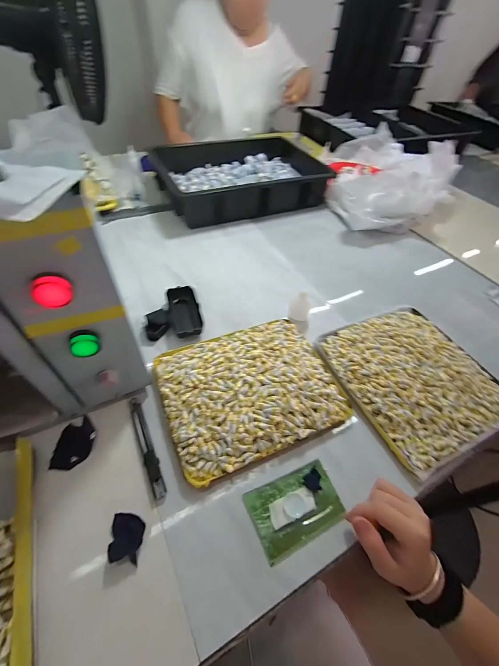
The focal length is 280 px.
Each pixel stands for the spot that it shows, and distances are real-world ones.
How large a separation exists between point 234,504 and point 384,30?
1.719 meters

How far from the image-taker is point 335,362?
1.457ft

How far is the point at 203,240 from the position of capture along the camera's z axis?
66.1 cm

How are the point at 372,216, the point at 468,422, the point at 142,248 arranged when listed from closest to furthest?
the point at 468,422 → the point at 142,248 → the point at 372,216

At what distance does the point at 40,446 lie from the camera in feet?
1.121

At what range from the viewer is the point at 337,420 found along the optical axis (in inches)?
15.29

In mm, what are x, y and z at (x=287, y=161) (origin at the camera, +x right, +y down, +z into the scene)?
(124, -550, 896)

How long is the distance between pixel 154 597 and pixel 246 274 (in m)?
0.506

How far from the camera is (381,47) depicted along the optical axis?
1.161 meters

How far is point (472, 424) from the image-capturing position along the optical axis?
393 millimetres

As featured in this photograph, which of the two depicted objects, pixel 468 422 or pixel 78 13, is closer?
pixel 468 422

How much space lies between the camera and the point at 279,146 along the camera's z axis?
0.882 meters

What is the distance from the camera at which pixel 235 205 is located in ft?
2.246

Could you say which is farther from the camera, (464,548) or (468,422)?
(464,548)

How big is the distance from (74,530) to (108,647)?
10.2 cm

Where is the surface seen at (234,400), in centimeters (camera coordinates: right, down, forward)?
(-2.1, 9.0, 37.4)

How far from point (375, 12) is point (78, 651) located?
75.16 inches

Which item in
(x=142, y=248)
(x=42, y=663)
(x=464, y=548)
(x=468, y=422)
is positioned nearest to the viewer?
(x=42, y=663)

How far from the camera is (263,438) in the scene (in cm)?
35.8

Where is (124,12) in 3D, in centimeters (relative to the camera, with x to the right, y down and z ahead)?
(-65.7, -168.1, 146.5)

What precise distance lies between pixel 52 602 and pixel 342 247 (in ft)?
2.433

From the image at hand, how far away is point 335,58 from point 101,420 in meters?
1.861
